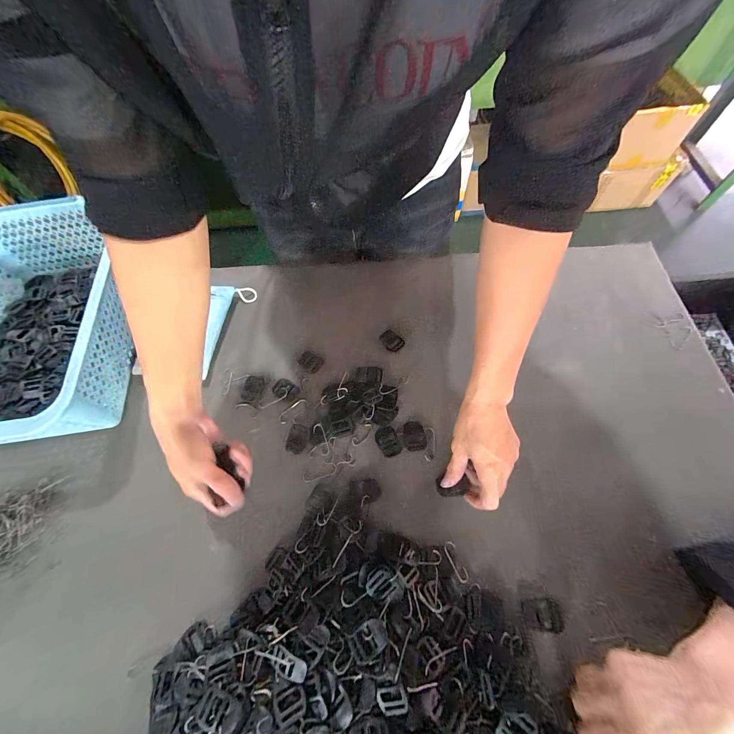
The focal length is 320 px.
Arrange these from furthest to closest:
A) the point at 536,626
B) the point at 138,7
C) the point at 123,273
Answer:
the point at 536,626 > the point at 123,273 > the point at 138,7

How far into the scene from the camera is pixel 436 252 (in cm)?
53.9

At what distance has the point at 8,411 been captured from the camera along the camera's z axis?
46.6 cm

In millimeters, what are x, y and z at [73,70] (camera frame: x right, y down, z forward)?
(-153, -155, 166)

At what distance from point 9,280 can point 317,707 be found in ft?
2.632

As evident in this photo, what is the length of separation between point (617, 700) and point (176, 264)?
55.1cm

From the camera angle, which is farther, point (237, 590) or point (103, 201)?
point (237, 590)

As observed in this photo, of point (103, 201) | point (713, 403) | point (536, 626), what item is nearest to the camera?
point (103, 201)

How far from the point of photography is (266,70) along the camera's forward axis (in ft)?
0.499

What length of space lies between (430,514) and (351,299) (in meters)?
0.337

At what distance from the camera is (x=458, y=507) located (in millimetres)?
381

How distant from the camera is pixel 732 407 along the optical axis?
41.1 centimetres

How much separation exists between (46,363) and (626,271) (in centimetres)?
92.9

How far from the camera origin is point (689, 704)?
0.258m

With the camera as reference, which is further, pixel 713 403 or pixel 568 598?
pixel 713 403

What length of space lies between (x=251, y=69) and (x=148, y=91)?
0.085m

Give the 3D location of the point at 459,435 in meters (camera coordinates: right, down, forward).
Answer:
(0.105, 0.078, 0.360)

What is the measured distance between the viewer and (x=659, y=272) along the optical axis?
50.9 centimetres

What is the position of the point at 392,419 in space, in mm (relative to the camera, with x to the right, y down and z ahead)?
(34, 71, 432)

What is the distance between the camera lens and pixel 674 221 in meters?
1.431

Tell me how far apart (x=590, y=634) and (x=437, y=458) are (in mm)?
222

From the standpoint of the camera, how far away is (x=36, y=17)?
14.5 cm
